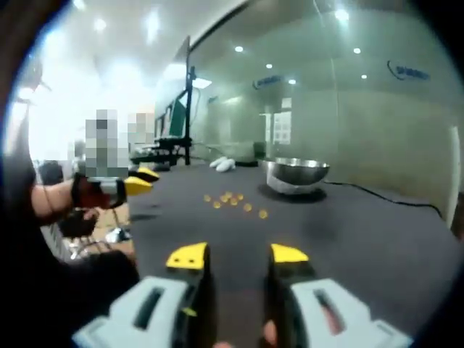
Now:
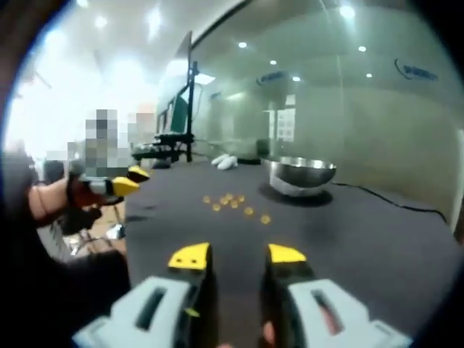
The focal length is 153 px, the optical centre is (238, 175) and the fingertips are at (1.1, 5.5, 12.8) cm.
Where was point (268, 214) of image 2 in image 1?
[266, 209]
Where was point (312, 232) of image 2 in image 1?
[311, 229]
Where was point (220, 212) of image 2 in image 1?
[220, 209]
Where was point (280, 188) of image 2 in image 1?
[277, 187]
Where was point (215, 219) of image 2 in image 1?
[216, 215]
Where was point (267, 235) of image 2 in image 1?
[269, 235]
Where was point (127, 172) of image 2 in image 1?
[134, 172]
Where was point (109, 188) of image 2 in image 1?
[121, 189]
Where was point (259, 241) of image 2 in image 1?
[261, 241]
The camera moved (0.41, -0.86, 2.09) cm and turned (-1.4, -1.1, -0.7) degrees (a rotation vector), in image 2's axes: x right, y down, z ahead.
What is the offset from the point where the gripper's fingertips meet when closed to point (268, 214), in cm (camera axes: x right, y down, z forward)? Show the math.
Same point in image 1: (266, 209)
Lens distortion: small
With the camera's turn undone = (266, 209) rotated by (1.4, 1.1, 0.7) degrees = (268, 206)
Parallax in y = 206 − 214 = -8 px, too small to triangulate
Depth by eye ≈ 28.4 cm
Right of the camera ≈ 5.7 cm
Down from the camera ≈ 7.4 cm
From the fingertips = (right, down, depth) − fingertips = (5.7, 7.4, 28.4) − (1.1, 5.5, 12.8) = (4.6, 1.9, 15.6) cm
Would the fingertips close on that exact spot? no
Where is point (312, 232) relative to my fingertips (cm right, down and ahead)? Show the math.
Same point in image 1: (311, 229)
Lens distortion: too large to triangulate
Depth by eye ≈ 21.8 cm
Right of the camera ≈ 12.0 cm
Down from the camera ≈ 9.3 cm
From the fingertips = (right, down, depth) − fingertips = (12.0, 9.3, 21.8) − (1.1, 5.5, 12.8) = (10.9, 3.8, 9.0) cm
Would the fingertips close on that exact spot? no
